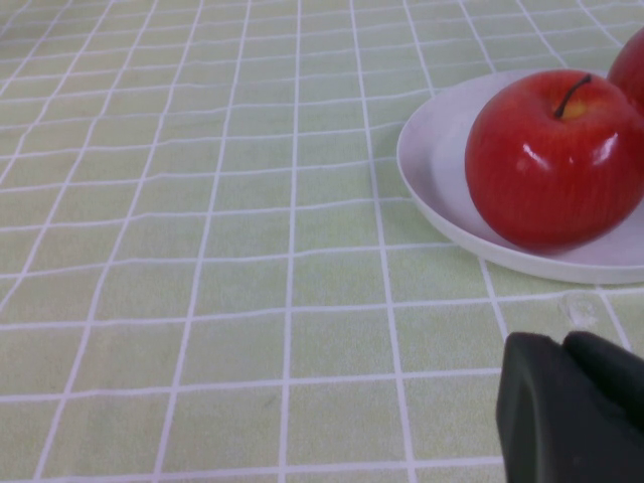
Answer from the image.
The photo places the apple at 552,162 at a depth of 25.4 centimetres.
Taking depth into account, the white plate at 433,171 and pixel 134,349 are 19.4 centimetres apart.
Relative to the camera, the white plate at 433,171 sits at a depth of 35.9 centimetres.
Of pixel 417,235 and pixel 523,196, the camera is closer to pixel 523,196.
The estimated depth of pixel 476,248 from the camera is 29.3 centimetres.
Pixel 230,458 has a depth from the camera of 23.8 centimetres.
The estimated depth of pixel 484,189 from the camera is 28.5 centimetres.
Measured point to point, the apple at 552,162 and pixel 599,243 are 7.2 centimetres apart.
